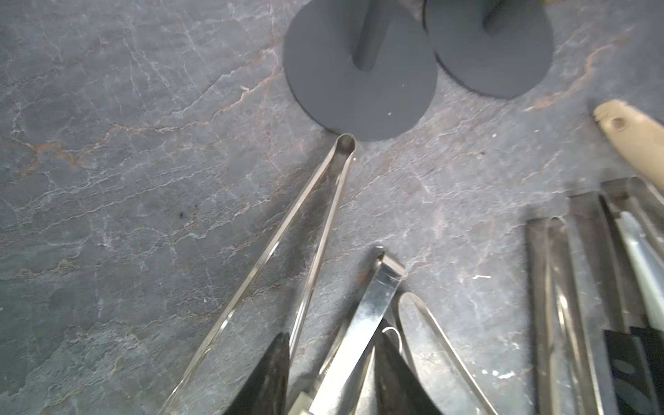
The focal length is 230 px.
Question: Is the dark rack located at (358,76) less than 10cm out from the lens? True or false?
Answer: False.

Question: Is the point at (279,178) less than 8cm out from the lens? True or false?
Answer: False.

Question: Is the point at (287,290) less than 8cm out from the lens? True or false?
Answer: False.

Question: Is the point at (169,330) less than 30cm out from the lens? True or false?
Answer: True.

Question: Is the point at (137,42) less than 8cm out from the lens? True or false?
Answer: False.

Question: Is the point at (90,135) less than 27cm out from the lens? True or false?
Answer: True.

